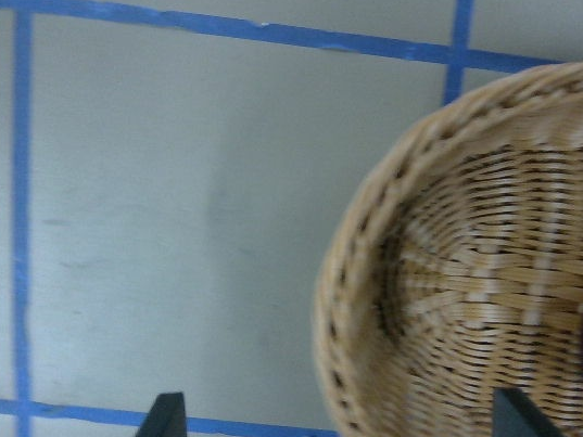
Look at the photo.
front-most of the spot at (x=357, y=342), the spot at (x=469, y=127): the spot at (x=469, y=127)
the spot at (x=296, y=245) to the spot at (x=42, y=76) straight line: 16.9cm
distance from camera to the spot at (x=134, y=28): 27.4cm
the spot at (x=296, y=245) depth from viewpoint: 29.6cm
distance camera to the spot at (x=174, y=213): 29.2cm
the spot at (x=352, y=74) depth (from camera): 27.9cm
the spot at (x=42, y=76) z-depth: 27.9cm
